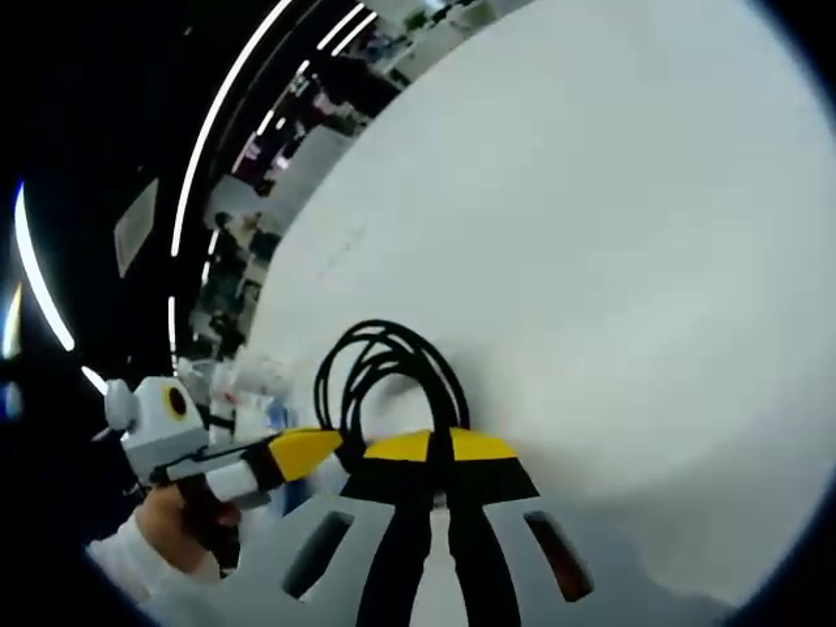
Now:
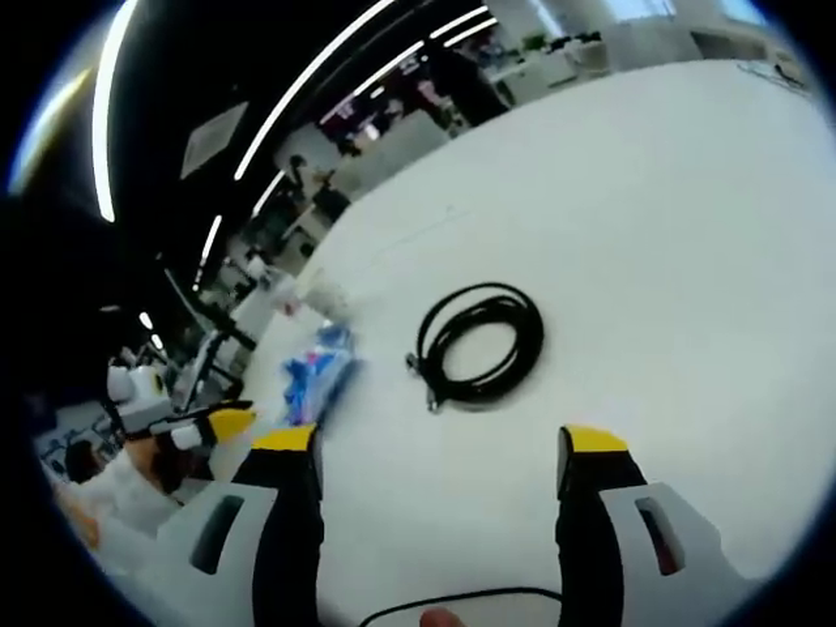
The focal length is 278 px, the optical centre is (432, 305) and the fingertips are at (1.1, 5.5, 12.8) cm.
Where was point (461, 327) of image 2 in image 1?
[362, 392]
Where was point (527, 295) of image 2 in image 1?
[413, 332]
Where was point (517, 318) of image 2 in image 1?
[412, 365]
